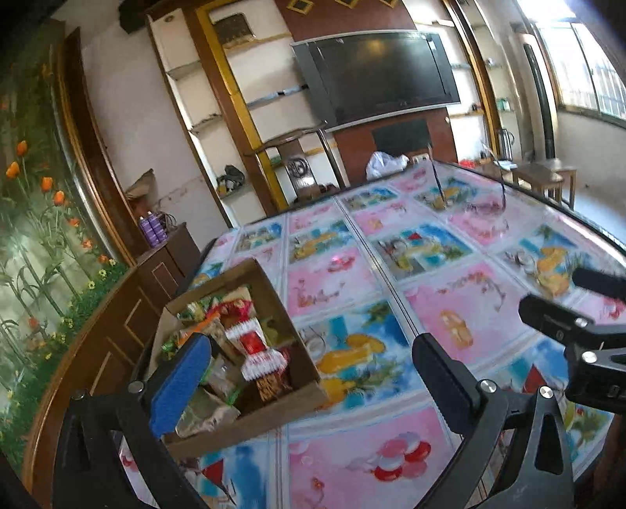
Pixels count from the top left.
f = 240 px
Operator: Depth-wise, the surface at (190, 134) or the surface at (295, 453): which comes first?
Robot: surface at (295, 453)
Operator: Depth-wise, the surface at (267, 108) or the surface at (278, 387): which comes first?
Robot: surface at (278, 387)
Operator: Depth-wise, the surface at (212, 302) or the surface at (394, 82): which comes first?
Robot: surface at (212, 302)
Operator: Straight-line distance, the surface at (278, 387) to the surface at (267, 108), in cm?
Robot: 168.7
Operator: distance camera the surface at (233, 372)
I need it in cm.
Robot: 20.4
